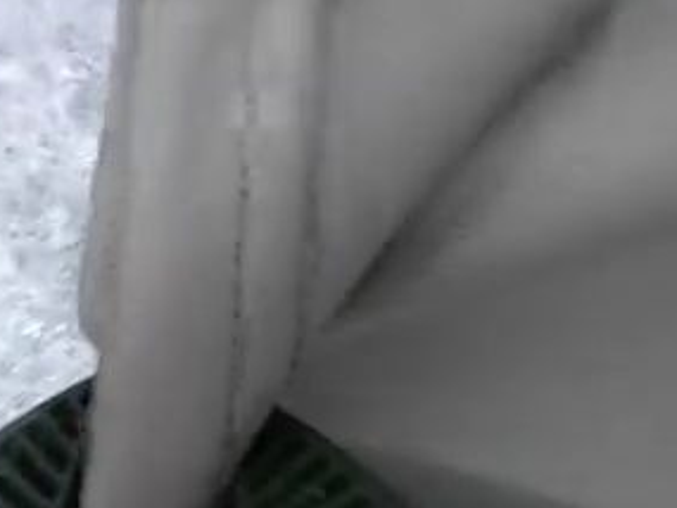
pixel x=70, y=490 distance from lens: 101 millimetres
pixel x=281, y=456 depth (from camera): 106 millimetres
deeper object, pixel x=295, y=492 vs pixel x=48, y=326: pixel x=48, y=326
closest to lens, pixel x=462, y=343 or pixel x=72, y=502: pixel x=72, y=502
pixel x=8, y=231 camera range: 158 millimetres
